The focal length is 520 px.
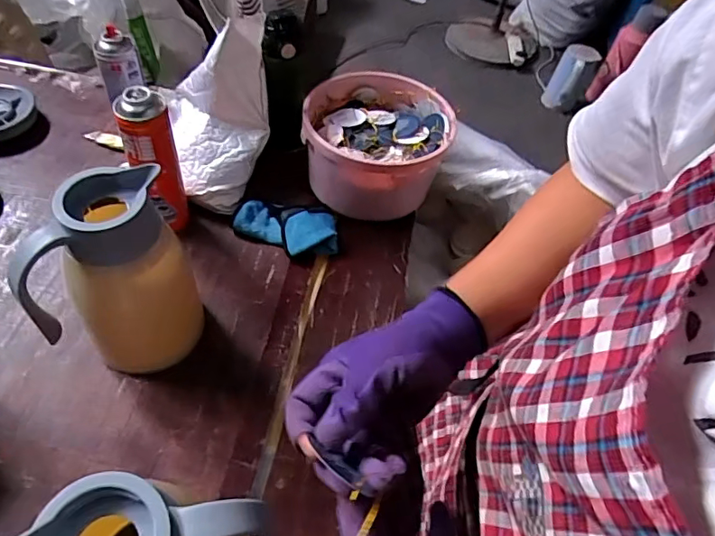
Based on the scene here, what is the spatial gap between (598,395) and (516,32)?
2746mm

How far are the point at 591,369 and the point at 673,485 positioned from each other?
5.1 centimetres

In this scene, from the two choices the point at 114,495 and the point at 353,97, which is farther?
the point at 353,97

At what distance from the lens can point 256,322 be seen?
2.257ft

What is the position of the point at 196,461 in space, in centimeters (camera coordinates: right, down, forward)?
(-18.0, 21.5, 55.9)

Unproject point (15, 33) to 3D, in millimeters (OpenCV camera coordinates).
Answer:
(-859, -588, 1238)

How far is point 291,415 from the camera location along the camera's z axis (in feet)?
1.133

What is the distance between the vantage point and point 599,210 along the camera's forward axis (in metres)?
0.397

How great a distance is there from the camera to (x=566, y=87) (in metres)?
2.283

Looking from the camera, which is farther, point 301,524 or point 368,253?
point 368,253

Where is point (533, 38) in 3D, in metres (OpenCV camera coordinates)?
(0.822, -1.084, 2.550)

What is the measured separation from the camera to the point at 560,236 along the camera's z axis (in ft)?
1.305

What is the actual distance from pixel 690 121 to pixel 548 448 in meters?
0.173

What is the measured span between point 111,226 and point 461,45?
2485mm

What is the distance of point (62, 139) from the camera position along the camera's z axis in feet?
2.949

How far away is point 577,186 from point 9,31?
1.416 m

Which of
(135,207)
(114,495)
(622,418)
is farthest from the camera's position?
(135,207)

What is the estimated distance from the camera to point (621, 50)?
220.3 centimetres

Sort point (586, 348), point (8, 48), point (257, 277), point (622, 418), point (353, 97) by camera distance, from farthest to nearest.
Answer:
1. point (8, 48)
2. point (353, 97)
3. point (257, 277)
4. point (586, 348)
5. point (622, 418)

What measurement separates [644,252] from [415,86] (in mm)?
649

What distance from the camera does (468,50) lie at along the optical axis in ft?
8.459

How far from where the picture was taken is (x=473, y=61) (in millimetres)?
2520

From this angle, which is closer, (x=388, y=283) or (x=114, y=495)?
(x=114, y=495)
